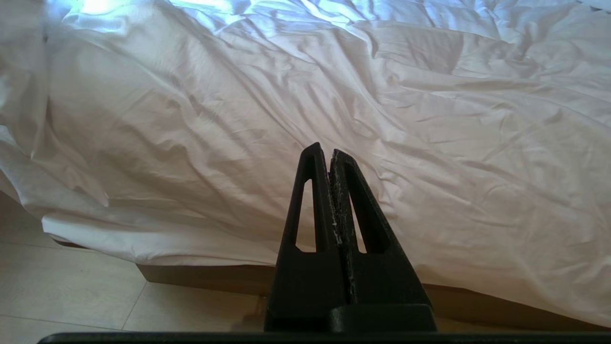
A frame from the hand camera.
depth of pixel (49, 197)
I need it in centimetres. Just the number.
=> 55.2
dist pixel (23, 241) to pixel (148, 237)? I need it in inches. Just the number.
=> 26.4
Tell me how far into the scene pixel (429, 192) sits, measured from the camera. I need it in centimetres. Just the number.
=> 37.8
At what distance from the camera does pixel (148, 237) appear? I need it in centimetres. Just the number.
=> 57.6
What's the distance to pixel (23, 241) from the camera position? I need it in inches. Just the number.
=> 36.9
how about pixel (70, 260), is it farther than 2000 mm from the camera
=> no
